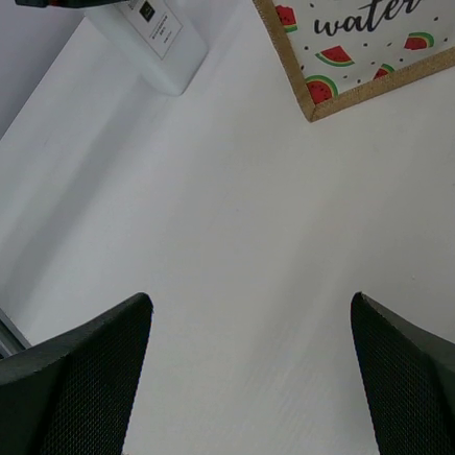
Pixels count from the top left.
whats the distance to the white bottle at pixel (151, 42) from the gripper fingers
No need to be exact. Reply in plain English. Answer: My estimate: 39 cm.
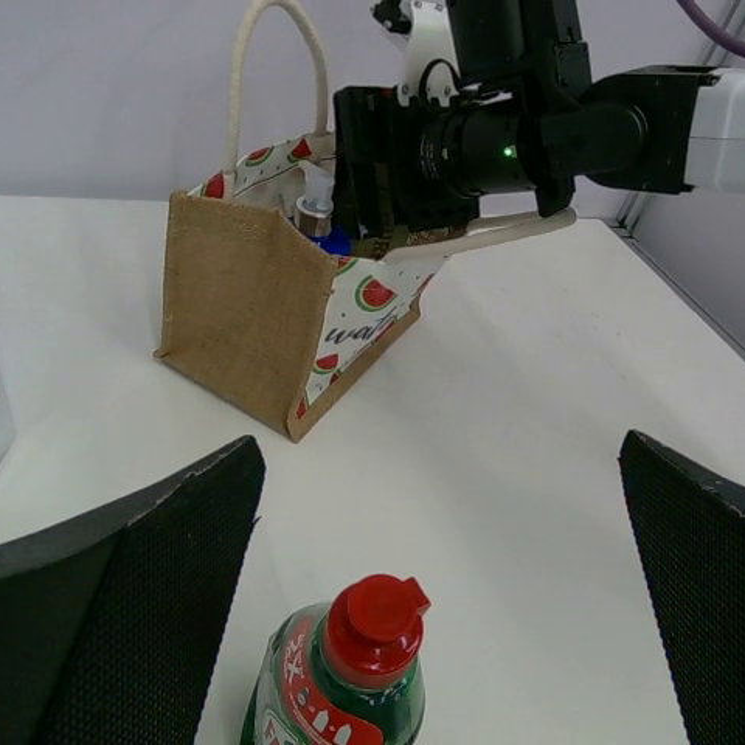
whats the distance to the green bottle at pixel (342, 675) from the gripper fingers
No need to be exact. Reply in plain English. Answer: My estimate: 8 cm.
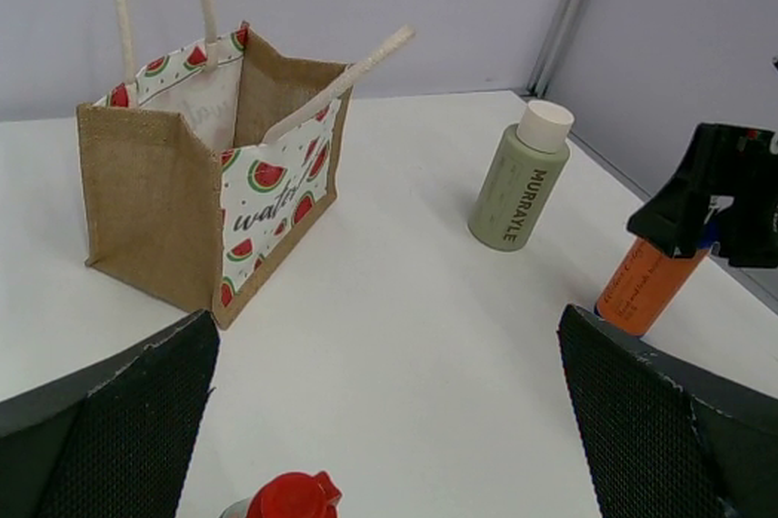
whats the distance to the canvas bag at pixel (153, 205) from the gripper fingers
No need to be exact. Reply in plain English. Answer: My estimate: 34 cm.
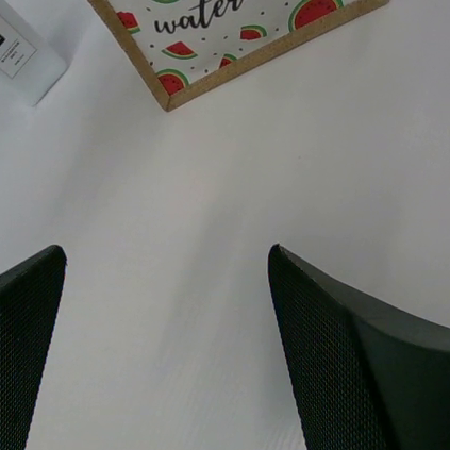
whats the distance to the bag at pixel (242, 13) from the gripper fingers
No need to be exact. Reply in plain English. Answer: My estimate: 27 cm.
